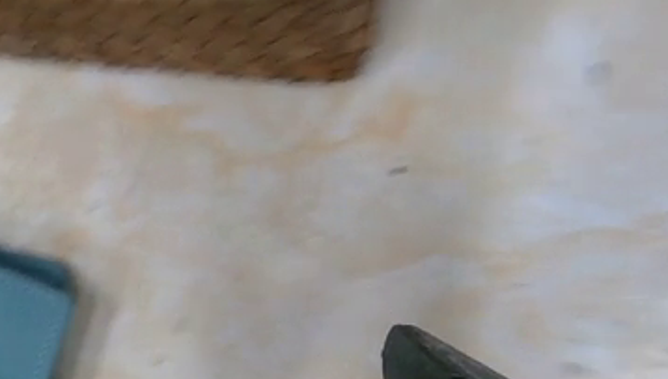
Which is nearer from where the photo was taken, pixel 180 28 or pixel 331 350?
pixel 180 28

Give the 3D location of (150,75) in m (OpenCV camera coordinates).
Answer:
(-0.061, -0.038, 0.262)

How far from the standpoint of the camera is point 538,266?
0.244 meters

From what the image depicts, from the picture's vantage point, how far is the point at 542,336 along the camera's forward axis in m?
0.242

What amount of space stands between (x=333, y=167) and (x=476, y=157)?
41 mm

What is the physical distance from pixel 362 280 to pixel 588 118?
0.078 meters

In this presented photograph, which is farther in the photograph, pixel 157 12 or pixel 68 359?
pixel 68 359

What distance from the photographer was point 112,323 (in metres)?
0.257

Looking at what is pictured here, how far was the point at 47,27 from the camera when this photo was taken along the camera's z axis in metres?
0.217

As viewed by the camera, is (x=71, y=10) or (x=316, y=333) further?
(x=316, y=333)

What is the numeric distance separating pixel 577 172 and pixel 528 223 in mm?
19

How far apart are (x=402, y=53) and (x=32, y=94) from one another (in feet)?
0.405

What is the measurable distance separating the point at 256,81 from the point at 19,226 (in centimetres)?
9.5

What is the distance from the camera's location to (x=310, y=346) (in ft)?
0.817

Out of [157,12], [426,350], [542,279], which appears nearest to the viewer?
[426,350]

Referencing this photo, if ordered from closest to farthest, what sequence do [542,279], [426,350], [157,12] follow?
[426,350], [157,12], [542,279]

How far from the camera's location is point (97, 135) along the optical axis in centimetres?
26.3

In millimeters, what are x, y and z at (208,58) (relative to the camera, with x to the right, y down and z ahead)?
(-37, -38, 234)

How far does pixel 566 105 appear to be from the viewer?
0.247m

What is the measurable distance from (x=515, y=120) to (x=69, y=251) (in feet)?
0.476

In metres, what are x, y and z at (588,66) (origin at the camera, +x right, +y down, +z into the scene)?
(0.069, -0.034, 0.247)

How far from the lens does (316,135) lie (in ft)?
0.834

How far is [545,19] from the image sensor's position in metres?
0.250
